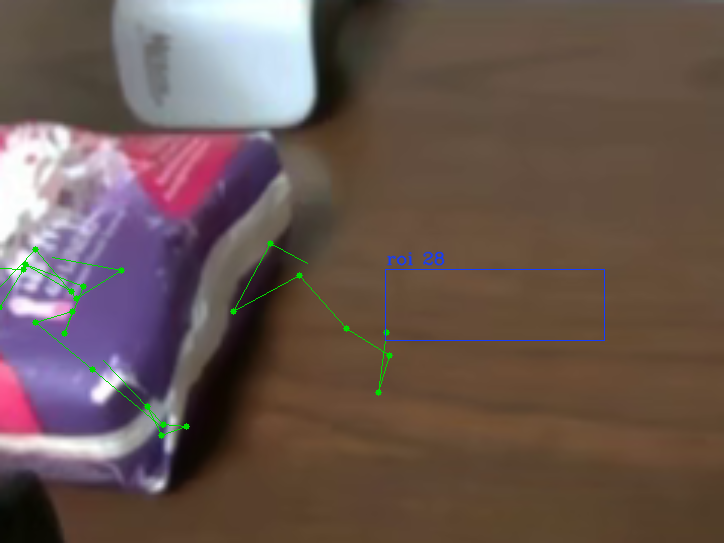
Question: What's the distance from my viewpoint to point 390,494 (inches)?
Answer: around 13.0 in

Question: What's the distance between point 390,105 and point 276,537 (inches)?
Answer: around 9.8 in

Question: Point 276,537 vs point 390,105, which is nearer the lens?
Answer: point 276,537

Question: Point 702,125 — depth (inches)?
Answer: around 18.4 in

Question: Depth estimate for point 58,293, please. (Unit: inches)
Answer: around 12.9 in

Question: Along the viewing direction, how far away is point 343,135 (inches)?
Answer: around 19.7 in

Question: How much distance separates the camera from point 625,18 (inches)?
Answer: around 22.3 in

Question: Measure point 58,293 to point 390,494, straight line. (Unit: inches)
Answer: around 4.3 in

